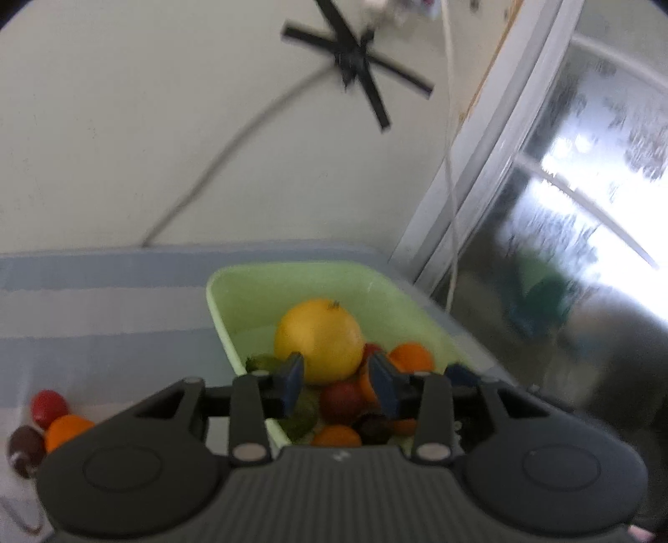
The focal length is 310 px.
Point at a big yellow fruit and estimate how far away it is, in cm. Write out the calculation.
Position in the image: (316, 328)
Opposite edges: (287, 312), (354, 372)
Size in pixels = sqrt((354 - 287)^2 + (372 - 312)^2) = 90 px
True size ≈ 6.1 cm
Depth = focal length * true size / size in pixels = 310 * 6.1 / 90 = 21.0 cm
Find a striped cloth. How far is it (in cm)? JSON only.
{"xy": [103, 328], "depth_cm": 18.3}
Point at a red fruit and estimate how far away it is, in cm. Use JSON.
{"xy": [342, 400], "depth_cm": 18.6}
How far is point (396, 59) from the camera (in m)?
0.301
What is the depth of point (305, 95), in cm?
28.3
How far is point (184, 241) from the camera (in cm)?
31.9
